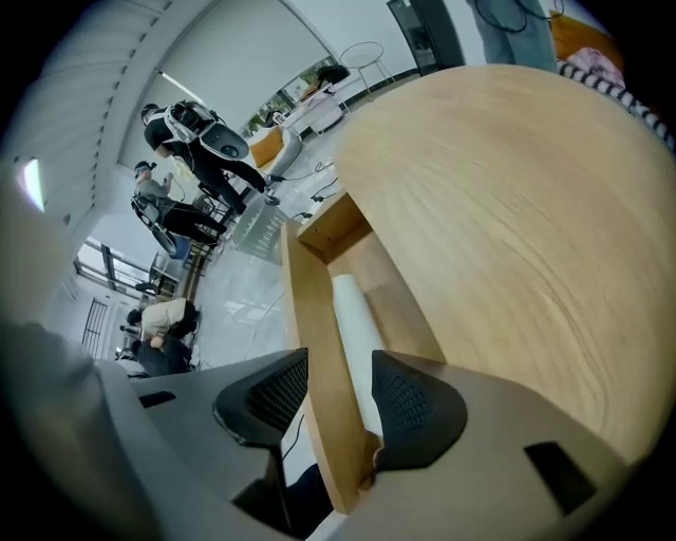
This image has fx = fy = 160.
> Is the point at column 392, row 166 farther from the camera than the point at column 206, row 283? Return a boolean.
false
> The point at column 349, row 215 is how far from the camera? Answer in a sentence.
The distance from the camera to the point at column 349, row 215 is 22 centimetres.
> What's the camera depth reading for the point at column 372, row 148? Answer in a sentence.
The distance from the camera to the point at column 372, row 148 is 14 centimetres.
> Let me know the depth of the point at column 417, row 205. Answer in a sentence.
In camera coordinates, the point at column 417, row 205 has a depth of 9 centimetres.
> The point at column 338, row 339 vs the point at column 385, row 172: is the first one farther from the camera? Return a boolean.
true
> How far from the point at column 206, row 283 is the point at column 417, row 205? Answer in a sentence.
Measured in 3D, the distance from the point at column 417, row 205 to the point at column 206, row 283 is 276 centimetres.
